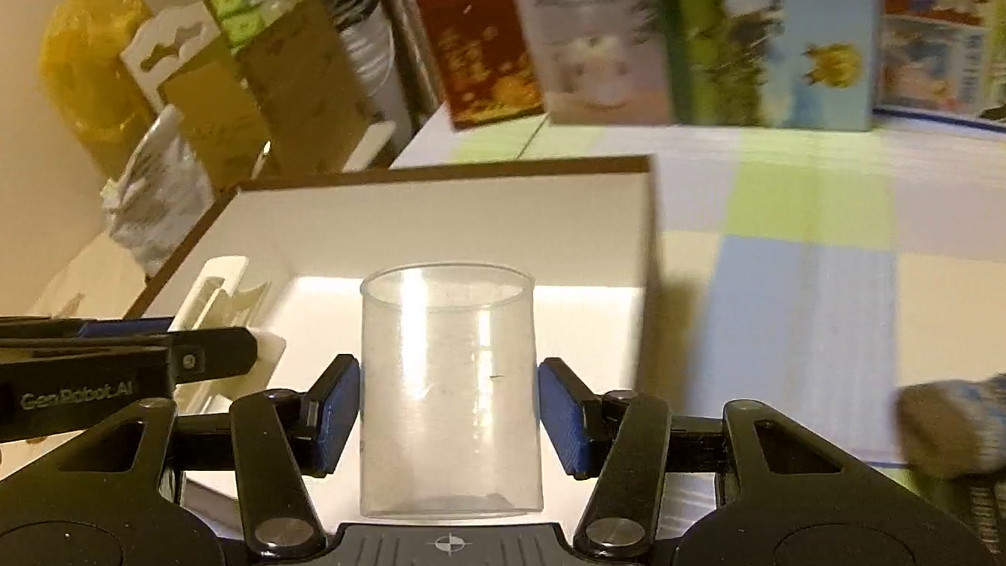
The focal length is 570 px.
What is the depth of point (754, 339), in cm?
32.8
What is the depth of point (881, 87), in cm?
41.3
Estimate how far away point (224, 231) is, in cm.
44.6
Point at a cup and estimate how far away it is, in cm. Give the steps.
Pixel: (448, 333)
Opposite edges: (363, 395), (535, 388)
Size in the image = √((535 - 363)² + (395 - 388)²) = 172 px
Actual size ≈ 3.9 cm
Distance = focal length × actual size / size in the image = 570 × 3.9 / 172 = 12.9 cm
